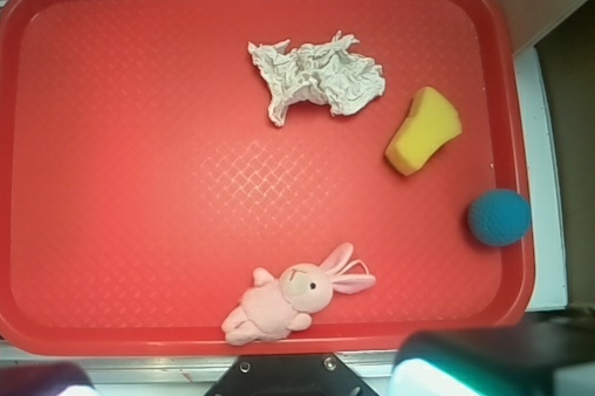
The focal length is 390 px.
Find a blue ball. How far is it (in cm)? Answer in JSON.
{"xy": [499, 216], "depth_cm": 25.3}
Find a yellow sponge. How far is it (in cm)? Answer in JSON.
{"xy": [424, 130], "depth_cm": 26.4}
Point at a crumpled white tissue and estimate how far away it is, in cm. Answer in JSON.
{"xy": [314, 76], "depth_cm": 26.1}
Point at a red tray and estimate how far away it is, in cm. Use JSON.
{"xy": [134, 177], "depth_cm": 28.3}
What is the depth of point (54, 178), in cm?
28.2
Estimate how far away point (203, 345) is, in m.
0.264
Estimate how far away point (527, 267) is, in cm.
27.1
